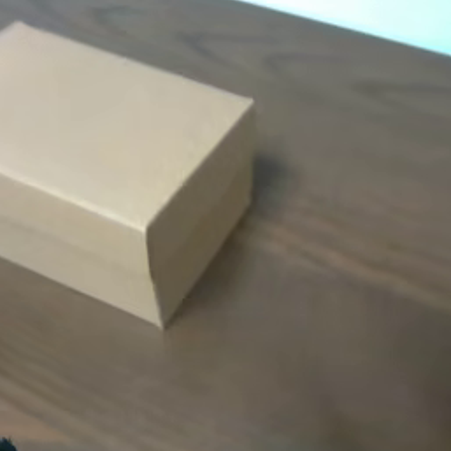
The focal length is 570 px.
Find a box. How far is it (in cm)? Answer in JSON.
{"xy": [71, 153], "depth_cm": 32.9}
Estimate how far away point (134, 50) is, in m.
0.585
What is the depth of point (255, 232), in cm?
44.1
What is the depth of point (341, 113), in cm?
54.6
